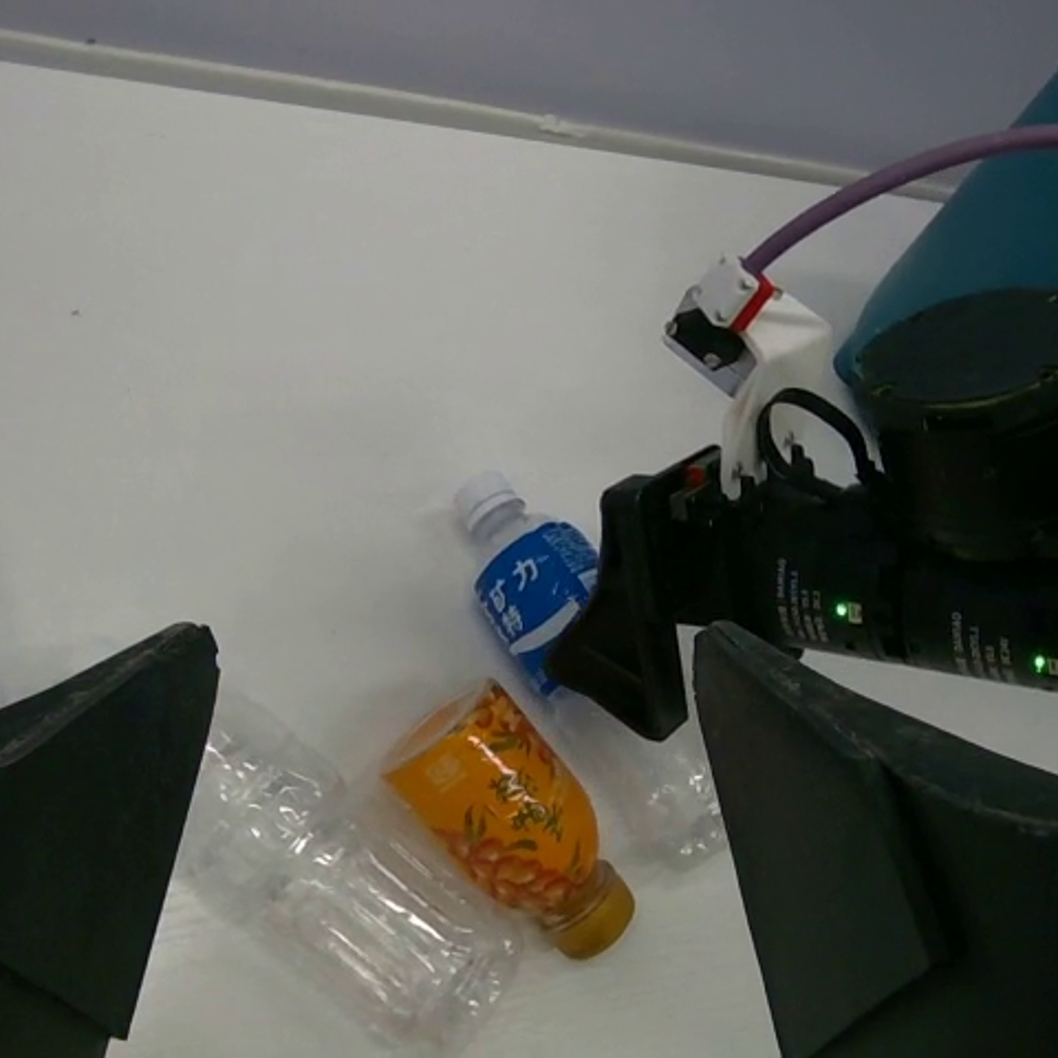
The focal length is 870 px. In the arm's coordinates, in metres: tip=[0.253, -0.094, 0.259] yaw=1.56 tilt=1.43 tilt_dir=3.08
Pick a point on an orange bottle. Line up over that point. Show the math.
Orange bottle: at (516, 816)
Where the gripper would land: (298, 879)
Error right in the image ~ 0.077 m
Error up in the image ~ 0.018 m
Image right, in the arm's axes = (cos(yaw), sin(yaw)) = (cos(1.56), sin(1.56)) = (0.011, 1.000)
Image up, in the arm's axes = (-sin(yaw), cos(yaw)) = (-1.000, 0.011)
Move = error right * image right + error up * image up = 0.077 * (0.011, 1.000) + 0.018 * (-1.000, 0.011) = (-0.017, 0.077) m
Goal = tip + move = (0.253, -0.094) + (-0.017, 0.077) = (0.236, -0.017) m
Distance to move = sqrt((-0.017)**2 + 0.077**2) = 0.079 m
Lined up already (within 0.02 m)? 0.079 >= 0.02, so no
